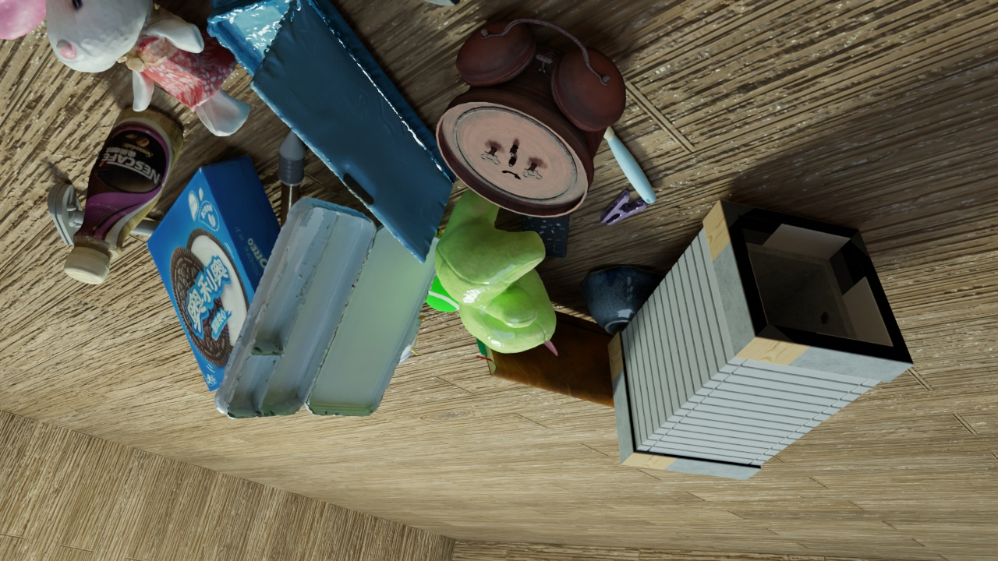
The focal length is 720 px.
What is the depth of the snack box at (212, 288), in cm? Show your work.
Edge pixels: (247, 157), (211, 390)
Real span across the view: about 25.3 cm
Span in the image = sqrt((247 - 211)^2 + (390 - 157)^2) = 236 px
Depth = focal length * real span / span in the image = 720 * 25.3 / 236 = 77.2 cm
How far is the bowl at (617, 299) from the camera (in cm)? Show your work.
Edge pixels: (653, 269), (605, 330)
Real span across the view: about 8.9 cm
Span in the image = sqrt((653 - 605)^2 + (330 - 269)^2) = 78 px
Depth = focal length * real span / span in the image = 720 * 8.9 / 78 = 82.2 cm
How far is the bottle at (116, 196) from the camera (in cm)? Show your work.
Edge pixels: (157, 110), (85, 283)
Real span across the view: about 16.7 cm
Span in the image = sqrt((157 - 85)^2 + (283 - 110)^2) = 187 px
Depth = focal length * real span / span in the image = 720 * 16.7 / 187 = 64.3 cm
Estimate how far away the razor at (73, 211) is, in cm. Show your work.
Edge pixels: (48, 193), (150, 236)
Real span across the view: about 13.0 cm
Span in the image = sqrt((150 - 48)^2 + (236 - 193)^2) = 111 px
Depth = focal length * real span / span in the image = 720 * 13.0 / 111 = 84.3 cm
